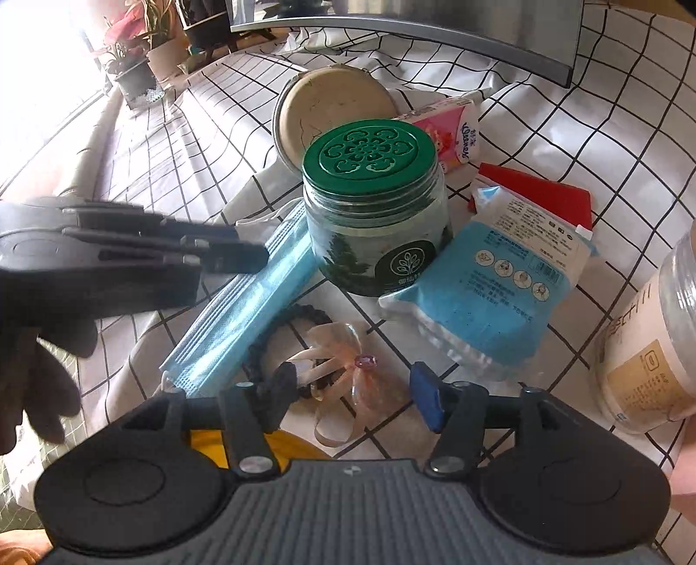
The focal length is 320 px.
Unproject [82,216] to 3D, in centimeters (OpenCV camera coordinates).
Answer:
(-14.0, -4.0, 11.8)

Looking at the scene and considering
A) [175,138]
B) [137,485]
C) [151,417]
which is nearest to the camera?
[137,485]

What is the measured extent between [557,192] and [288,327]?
22.4 cm

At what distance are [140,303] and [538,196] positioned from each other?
25.4 centimetres

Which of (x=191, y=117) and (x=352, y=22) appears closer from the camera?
(x=352, y=22)

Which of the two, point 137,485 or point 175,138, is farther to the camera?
point 175,138

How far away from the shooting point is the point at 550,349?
15.5cm

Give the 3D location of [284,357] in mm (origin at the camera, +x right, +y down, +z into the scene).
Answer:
(-41, 36, 180)

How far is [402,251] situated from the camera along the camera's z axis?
0.15 m

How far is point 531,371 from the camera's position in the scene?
151 mm

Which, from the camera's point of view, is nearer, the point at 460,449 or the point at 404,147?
the point at 460,449

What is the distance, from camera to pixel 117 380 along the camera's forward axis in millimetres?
180

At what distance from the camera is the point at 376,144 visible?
0.14 meters

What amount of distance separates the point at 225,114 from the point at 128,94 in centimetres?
54.6

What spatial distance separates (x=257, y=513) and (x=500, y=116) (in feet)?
1.04

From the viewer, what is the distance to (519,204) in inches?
6.23

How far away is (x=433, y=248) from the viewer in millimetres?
155

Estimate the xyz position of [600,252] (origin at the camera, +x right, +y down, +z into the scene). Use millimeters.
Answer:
(174, -30, 181)

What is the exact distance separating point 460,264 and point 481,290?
0.02 m

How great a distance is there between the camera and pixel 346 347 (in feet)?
0.54

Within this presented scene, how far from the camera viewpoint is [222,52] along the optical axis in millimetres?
606

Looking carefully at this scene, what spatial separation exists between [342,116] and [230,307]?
15.2cm

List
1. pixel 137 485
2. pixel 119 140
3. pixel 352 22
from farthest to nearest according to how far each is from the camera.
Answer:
pixel 119 140 > pixel 352 22 > pixel 137 485
